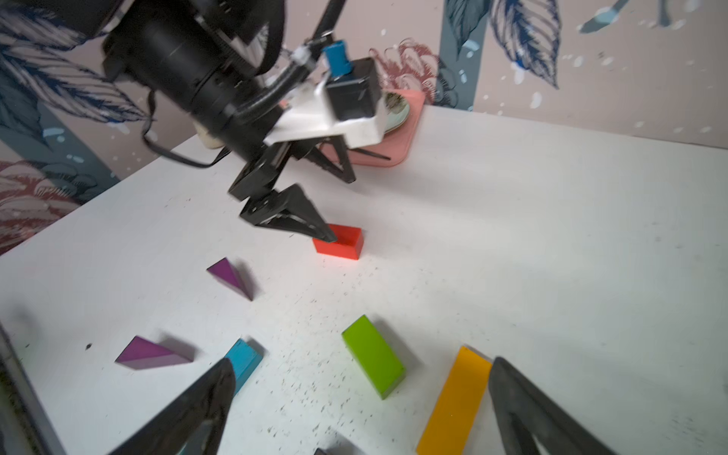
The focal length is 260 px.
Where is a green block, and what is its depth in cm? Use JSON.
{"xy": [372, 353], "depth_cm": 23.4}
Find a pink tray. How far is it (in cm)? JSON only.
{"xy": [393, 147], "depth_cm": 47.9}
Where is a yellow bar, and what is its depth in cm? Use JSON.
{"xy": [446, 433], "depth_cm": 20.2}
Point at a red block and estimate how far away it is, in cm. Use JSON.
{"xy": [347, 247], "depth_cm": 31.8}
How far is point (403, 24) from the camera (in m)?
0.531
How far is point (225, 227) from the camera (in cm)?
40.2
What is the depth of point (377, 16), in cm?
54.4
